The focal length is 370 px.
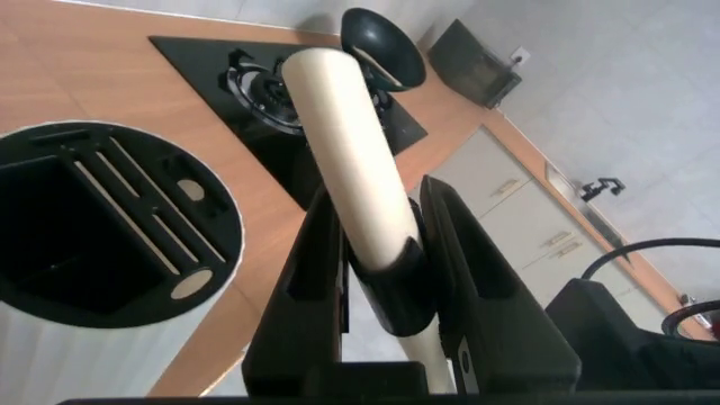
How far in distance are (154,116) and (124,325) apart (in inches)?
17.68

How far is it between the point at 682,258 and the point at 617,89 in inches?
32.51

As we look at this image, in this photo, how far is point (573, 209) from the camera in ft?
5.379

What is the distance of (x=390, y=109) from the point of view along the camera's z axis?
1072 millimetres

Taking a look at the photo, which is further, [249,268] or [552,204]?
[552,204]

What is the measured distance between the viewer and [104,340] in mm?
166

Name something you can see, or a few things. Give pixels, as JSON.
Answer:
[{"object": "cream spatula", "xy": [335, 118]}]

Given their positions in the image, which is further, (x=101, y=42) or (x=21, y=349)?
(x=101, y=42)

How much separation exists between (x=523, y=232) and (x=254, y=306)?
158.0cm

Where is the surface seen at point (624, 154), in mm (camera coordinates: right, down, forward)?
(1292, -248, 1742)

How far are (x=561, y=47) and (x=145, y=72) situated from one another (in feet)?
6.074

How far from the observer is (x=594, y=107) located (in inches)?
68.94

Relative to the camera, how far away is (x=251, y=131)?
65.3cm

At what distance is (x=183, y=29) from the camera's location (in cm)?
72.7

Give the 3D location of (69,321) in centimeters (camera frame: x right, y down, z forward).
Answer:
(-12.2, 4.9, 15.5)

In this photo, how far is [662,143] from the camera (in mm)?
1659

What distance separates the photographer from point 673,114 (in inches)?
63.48

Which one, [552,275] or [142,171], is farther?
[552,275]
